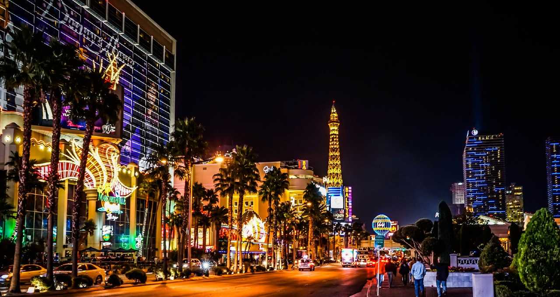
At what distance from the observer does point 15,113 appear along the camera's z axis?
58.4 metres

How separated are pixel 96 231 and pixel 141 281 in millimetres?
34647

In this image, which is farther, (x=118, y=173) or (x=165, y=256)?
(x=118, y=173)

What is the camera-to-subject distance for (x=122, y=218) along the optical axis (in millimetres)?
78562

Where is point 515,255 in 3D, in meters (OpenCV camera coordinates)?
(8.26, 3.74, 19.36)

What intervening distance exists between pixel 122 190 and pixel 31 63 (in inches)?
1435

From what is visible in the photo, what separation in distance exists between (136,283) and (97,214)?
35981 mm

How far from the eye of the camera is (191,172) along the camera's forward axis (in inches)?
1998

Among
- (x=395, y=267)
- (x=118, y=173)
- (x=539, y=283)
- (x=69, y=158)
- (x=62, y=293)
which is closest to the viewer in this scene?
(x=539, y=283)

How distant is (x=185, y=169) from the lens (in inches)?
1999

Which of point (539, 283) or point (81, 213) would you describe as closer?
point (539, 283)

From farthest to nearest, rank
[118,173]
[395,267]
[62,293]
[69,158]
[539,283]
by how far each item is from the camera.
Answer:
[118,173]
[69,158]
[395,267]
[62,293]
[539,283]

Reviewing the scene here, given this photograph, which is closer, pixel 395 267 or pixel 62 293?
pixel 62 293

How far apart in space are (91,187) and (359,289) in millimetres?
35401

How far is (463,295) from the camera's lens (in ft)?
82.1

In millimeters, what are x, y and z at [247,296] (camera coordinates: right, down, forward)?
(-1507, 6858, 25531)

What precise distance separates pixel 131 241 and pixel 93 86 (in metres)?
46.7

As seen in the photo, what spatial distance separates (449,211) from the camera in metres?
42.1

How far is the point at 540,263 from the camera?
16.6m

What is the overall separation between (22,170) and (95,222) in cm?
3913

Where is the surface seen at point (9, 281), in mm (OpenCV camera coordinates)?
(-17065, 8401, 34875)

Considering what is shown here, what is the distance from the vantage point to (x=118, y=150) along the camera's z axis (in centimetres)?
6228

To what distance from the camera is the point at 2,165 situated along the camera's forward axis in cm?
5512
